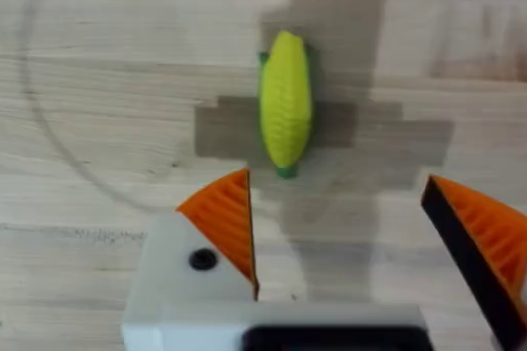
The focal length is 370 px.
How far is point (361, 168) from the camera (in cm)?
28.0
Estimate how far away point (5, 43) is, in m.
0.249
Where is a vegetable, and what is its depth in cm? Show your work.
Position in the image: (285, 99)
Edges: (285, 31), (285, 177)
Span in pixels = 177 - 31 = 146 px
True span: about 9.5 cm
Distance from the camera = focal length * true span / span in pixels = 370 * 9.5 / 146 = 24.1 cm
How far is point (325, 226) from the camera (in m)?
0.303
